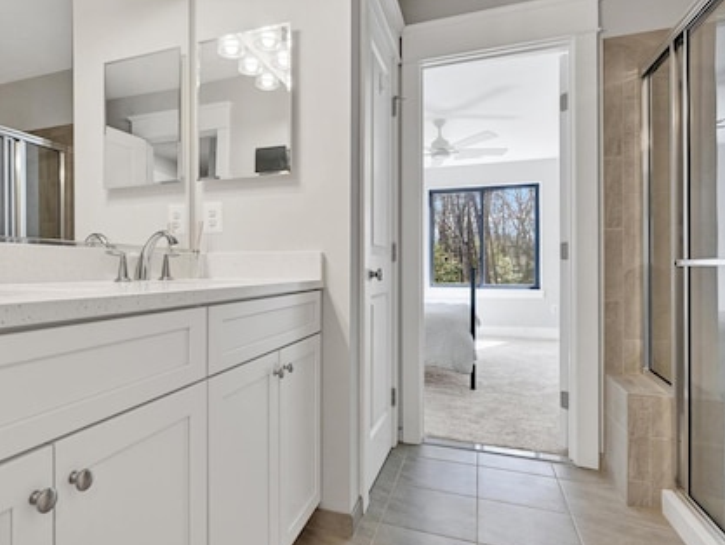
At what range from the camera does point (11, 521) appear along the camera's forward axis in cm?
55

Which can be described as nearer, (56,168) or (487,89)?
(56,168)

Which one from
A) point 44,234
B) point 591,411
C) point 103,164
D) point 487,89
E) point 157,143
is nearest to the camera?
point 44,234

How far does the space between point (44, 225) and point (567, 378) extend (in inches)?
95.4

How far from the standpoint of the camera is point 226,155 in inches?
71.3

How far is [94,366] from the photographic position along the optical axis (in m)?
0.68

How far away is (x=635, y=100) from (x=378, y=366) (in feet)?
5.83

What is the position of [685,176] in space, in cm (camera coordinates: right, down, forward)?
(122, -37, 204)

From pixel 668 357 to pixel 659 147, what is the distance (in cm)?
92

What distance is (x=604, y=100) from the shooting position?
2513mm

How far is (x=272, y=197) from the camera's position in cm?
177

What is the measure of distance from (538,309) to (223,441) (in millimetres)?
6599

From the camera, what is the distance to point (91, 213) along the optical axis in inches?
55.1

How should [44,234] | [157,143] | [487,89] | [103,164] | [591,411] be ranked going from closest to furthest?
[44,234] < [103,164] < [157,143] < [591,411] < [487,89]

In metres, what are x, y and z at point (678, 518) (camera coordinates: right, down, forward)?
(1.12, 0.89, 1.91)

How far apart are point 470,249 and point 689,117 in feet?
17.3

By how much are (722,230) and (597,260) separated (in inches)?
27.7

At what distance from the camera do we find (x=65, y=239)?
129cm

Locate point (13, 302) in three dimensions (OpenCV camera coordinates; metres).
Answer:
(-0.46, 0.04, 0.55)

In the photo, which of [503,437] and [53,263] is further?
[503,437]

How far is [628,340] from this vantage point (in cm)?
249

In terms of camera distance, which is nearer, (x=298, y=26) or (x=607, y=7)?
(x=298, y=26)

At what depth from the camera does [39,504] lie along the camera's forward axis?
0.58 meters
